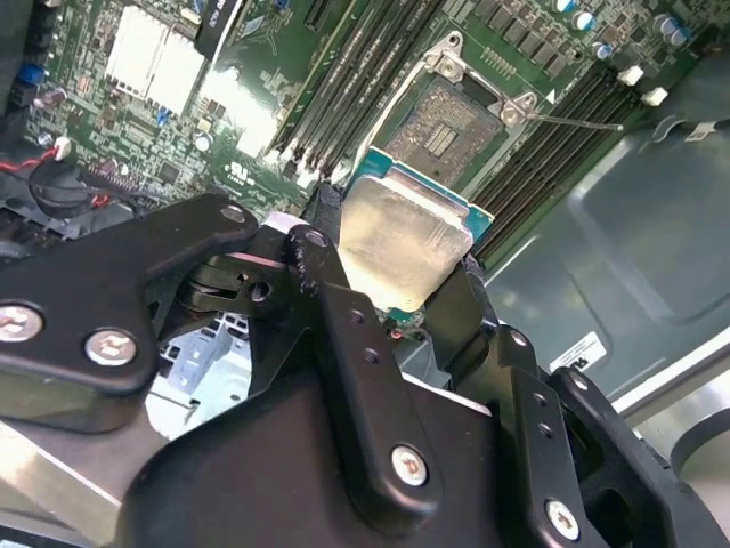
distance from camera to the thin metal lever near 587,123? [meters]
About 0.259 m
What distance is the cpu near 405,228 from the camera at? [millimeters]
About 139 mm
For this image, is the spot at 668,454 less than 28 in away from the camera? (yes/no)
Yes
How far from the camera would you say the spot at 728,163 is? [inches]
About 8.1 in
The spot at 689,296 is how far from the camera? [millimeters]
About 190 mm
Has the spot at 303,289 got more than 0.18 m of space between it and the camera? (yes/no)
No
